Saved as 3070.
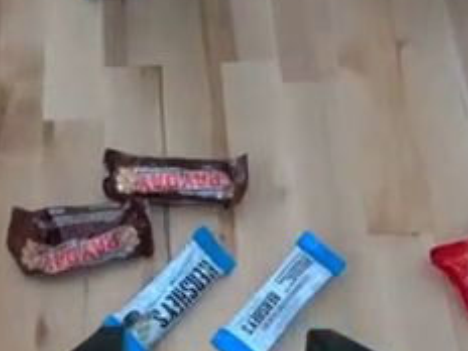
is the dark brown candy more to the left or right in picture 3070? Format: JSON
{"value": "left"}
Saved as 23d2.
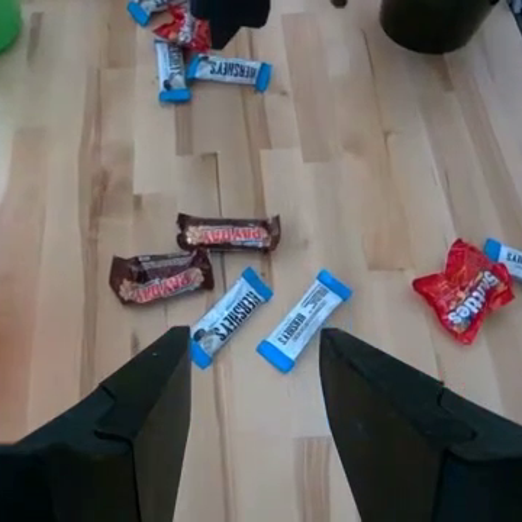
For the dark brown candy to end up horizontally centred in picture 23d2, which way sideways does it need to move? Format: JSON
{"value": "right"}
